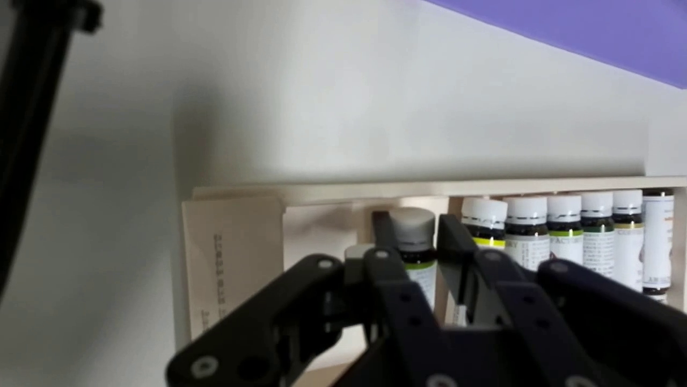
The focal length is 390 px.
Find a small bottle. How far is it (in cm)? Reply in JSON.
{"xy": [564, 224], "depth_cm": 22.6}
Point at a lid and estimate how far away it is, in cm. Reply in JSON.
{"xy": [411, 218], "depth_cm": 16.7}
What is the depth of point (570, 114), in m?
0.24
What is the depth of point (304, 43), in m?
0.18
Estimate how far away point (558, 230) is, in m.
0.23
